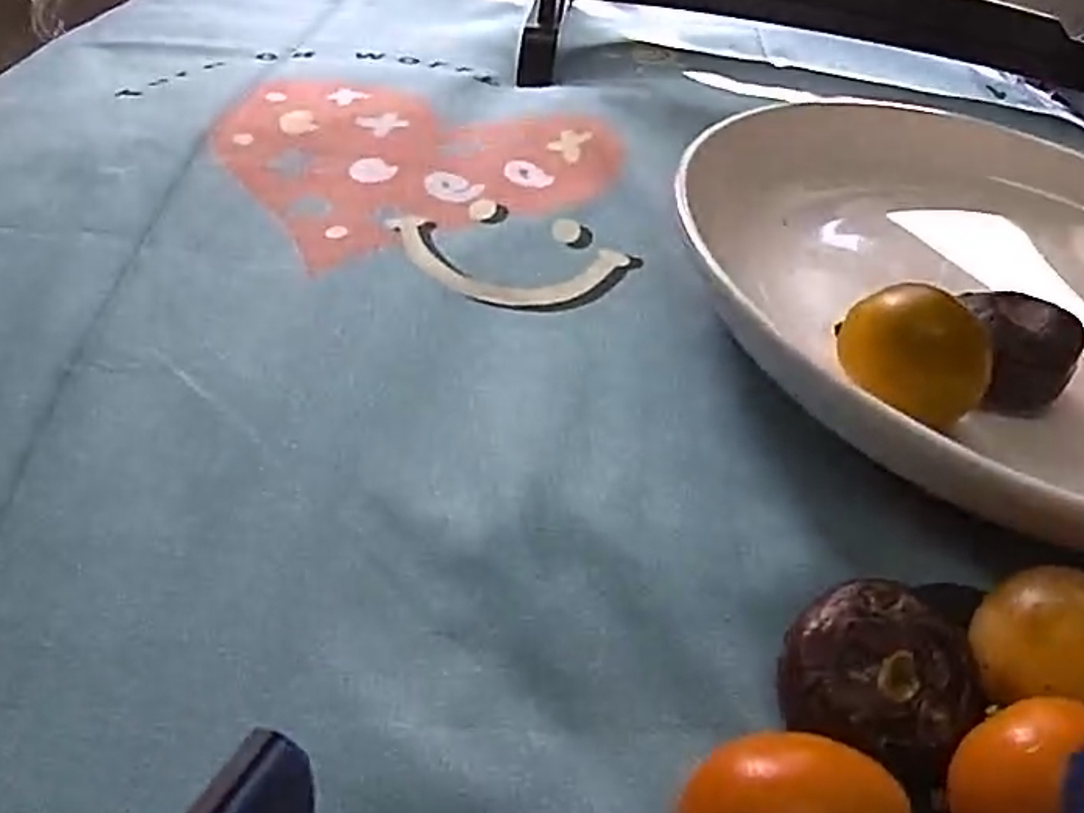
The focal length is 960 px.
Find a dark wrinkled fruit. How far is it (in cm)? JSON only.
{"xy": [1028, 349], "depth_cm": 26.1}
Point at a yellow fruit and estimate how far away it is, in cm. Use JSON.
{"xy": [911, 352], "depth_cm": 23.7}
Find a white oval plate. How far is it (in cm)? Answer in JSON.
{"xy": [793, 209], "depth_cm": 34.1}
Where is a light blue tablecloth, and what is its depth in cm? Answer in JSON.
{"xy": [215, 492], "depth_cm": 20.1}
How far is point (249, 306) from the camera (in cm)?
24.9
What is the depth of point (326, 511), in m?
0.21
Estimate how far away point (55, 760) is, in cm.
14.8
